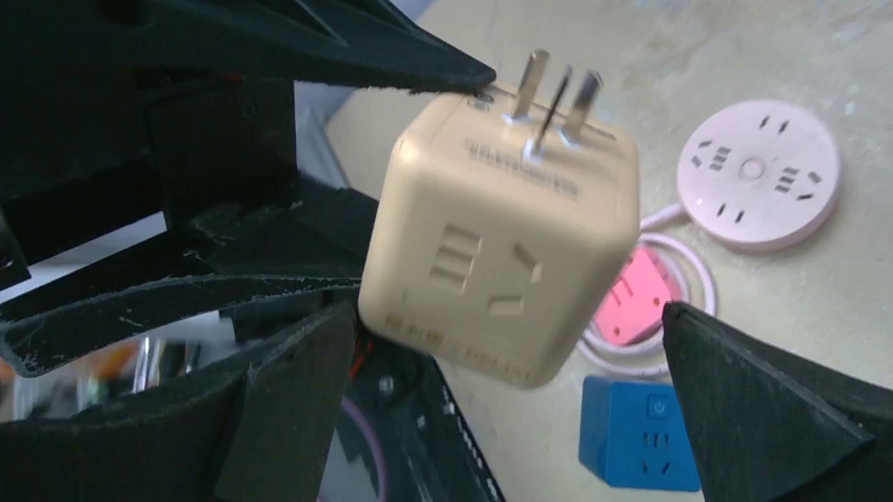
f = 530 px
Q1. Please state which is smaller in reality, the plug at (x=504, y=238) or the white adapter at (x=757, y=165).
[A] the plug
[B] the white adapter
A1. [A] the plug

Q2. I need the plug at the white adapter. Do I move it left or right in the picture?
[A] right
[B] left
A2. [A] right

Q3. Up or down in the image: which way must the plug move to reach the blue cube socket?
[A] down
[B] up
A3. [A] down

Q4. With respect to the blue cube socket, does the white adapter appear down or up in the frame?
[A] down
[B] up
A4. [B] up

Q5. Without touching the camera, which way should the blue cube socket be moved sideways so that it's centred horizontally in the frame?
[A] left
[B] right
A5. [A] left

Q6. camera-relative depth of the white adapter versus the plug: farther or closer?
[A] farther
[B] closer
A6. [A] farther

